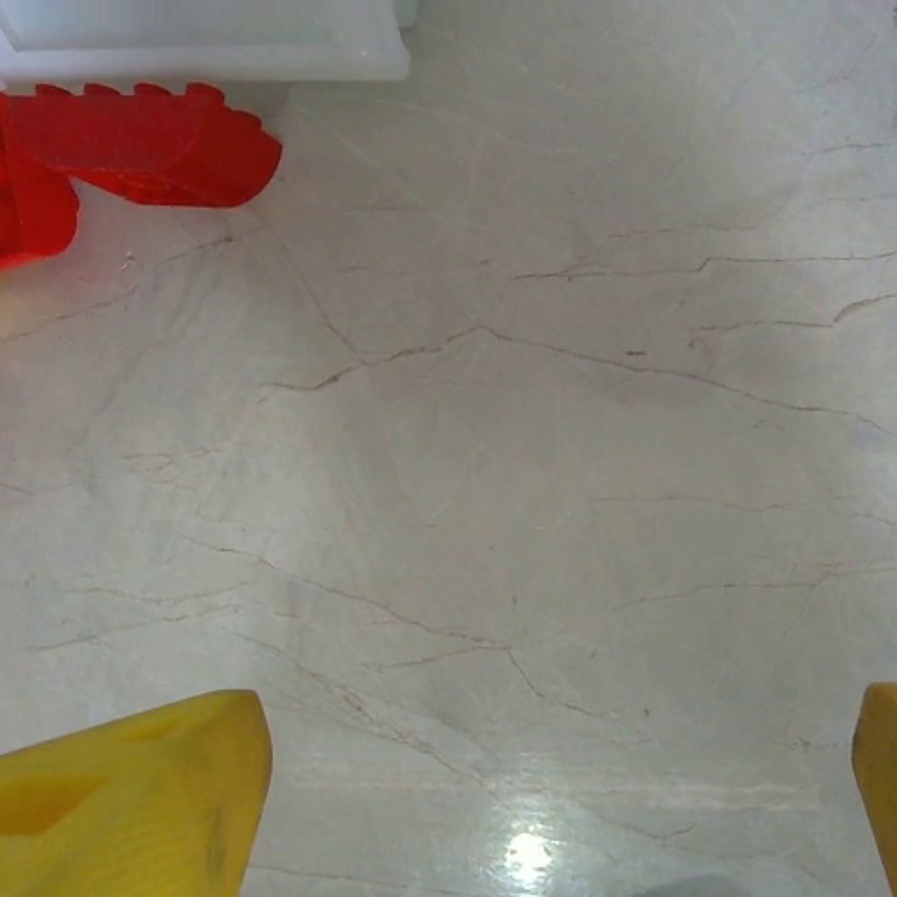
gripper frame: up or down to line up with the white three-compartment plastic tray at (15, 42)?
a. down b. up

b

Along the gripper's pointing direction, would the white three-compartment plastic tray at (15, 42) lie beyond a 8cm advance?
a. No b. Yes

b

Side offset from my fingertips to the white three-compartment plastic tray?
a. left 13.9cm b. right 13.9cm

a

